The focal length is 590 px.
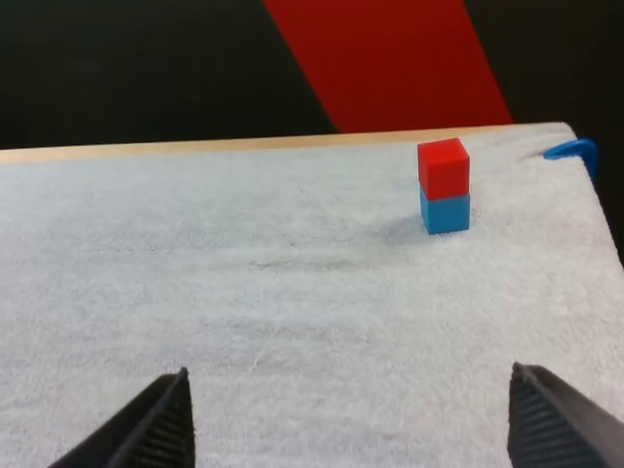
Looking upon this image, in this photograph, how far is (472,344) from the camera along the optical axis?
0.46 m

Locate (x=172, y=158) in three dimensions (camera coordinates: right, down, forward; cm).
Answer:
(-18.7, -10.8, 75.9)

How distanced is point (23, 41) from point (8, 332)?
0.70 metres

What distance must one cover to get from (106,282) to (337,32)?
0.58m

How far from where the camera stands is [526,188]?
61.1 cm

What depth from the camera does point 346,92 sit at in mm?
1008

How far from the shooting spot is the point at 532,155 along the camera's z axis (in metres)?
0.66

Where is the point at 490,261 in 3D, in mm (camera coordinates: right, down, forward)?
(152, 17, 528)

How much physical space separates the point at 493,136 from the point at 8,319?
55.0 cm

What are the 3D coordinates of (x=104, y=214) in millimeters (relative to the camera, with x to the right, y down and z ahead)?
(-241, -33, 673)

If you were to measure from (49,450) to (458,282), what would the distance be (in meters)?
0.34

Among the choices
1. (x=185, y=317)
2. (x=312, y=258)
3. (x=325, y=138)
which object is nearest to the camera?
(x=185, y=317)

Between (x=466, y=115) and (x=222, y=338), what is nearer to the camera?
(x=222, y=338)

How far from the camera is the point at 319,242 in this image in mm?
580

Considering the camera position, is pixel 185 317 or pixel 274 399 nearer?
pixel 274 399

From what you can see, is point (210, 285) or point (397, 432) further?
point (210, 285)

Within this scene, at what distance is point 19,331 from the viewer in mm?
532

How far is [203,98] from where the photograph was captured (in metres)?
1.04

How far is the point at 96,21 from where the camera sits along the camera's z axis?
99.6 cm

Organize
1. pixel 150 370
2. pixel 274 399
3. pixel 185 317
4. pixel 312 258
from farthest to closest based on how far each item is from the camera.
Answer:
pixel 312 258, pixel 185 317, pixel 150 370, pixel 274 399

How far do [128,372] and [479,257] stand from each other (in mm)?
314

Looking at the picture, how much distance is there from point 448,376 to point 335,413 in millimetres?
87

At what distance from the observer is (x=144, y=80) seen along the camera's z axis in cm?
103.6
